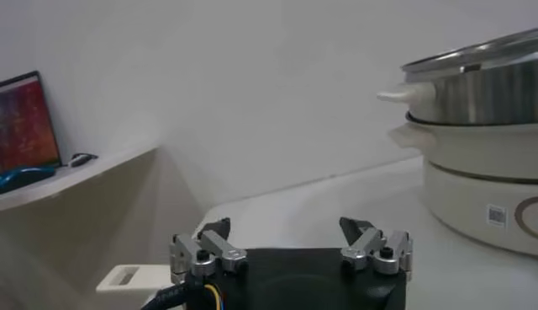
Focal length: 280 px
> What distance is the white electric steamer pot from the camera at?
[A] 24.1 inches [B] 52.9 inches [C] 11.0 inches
C
